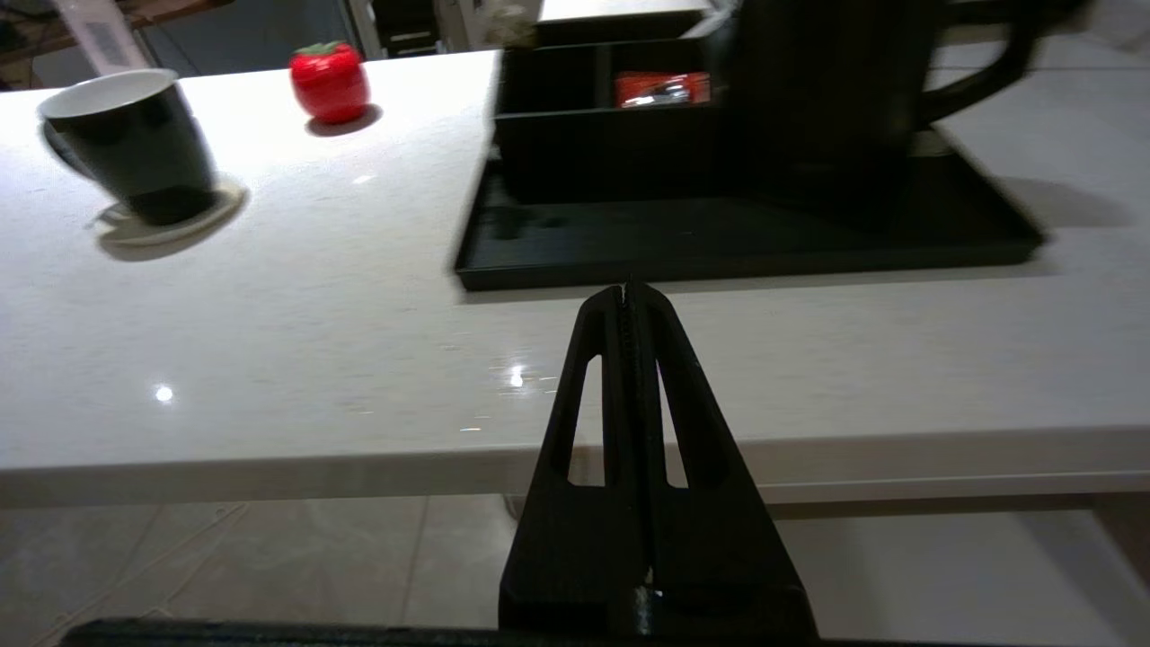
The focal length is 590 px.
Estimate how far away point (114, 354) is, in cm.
33.4
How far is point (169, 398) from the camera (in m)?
0.31
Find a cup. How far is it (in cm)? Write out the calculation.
Position in the image: (121, 133)
Endpoints: (79, 172), (196, 126)
Apparent size = √((196 − 79)² + (172 − 126)²) = 126 px
Physical size ≈ 8.7 cm
Depth = focal length × physical size / apparent size = 590 × 8.7 / 126 = 40.7 cm
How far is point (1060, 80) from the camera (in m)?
0.52
